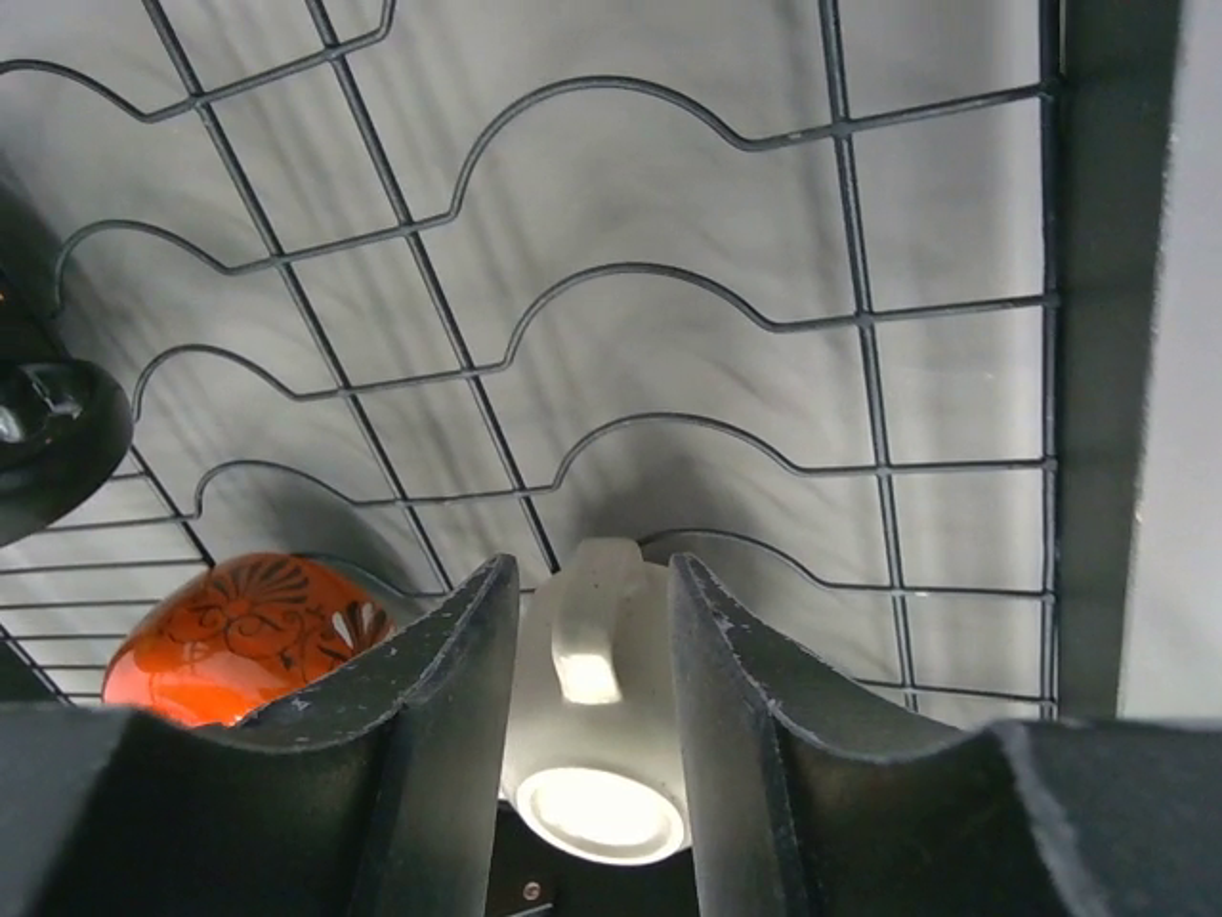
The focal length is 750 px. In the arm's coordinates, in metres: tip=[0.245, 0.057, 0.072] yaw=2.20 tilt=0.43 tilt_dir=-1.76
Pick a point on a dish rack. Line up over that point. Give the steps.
Dish rack: at (73, 679)
Going straight down, the gripper lands at: (650, 449)
Offset right in the image ≈ -0.261 m
Offset up in the image ≈ -0.167 m
Image right, in the arm's axes = (cos(yaw), sin(yaw)) = (cos(2.20), sin(2.20)) = (-0.589, 0.808)
Image up, in the arm's axes = (-sin(yaw), cos(yaw)) = (-0.808, -0.589)
Move = offset right × image right + offset up × image up = -0.261 × (-0.589, 0.808) + (-0.167) × (-0.808, -0.589) = (0.289, -0.113) m
Goal = tip + move = (0.245, 0.057) + (0.289, -0.113) = (0.534, -0.056) m
Length of the move = √(0.289² + (-0.113)²) = 0.310 m
Lined up already (within 0.02 m)? 0.310 ≥ 0.02, so no
